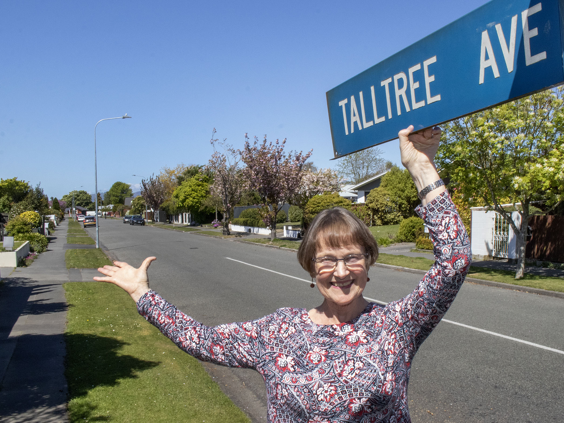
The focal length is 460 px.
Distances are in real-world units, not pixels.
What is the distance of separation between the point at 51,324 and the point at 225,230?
2815 centimetres

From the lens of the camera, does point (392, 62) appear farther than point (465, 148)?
No

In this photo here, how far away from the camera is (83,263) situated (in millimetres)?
17638

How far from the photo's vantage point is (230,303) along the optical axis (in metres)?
10.1

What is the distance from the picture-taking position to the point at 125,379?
17.2 ft

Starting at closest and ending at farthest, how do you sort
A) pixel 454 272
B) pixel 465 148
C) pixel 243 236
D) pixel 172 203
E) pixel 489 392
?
pixel 454 272 → pixel 489 392 → pixel 465 148 → pixel 243 236 → pixel 172 203

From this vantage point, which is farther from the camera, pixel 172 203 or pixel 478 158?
pixel 172 203

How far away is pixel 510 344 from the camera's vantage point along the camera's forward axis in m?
6.77

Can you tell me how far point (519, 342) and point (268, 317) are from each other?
6.31 metres

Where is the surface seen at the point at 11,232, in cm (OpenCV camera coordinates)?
(-1407, 109, 2377)

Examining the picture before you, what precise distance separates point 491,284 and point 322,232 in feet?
38.3

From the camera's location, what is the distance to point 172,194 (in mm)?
58642

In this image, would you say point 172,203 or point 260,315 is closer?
point 260,315

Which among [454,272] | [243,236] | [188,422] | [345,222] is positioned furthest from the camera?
[243,236]

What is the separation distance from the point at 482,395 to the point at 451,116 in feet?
14.7

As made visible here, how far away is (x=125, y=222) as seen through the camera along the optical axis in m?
65.7

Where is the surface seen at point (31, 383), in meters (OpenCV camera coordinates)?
(-2.82, 1.94, 5.13)

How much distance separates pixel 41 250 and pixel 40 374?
62.0 feet

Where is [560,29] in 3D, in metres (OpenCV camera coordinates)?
(0.82, -0.53, 1.33)

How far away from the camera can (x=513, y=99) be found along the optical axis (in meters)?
1.45

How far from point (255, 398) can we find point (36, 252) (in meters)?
19.8

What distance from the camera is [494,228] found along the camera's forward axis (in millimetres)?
16861

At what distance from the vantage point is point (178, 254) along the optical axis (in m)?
21.4
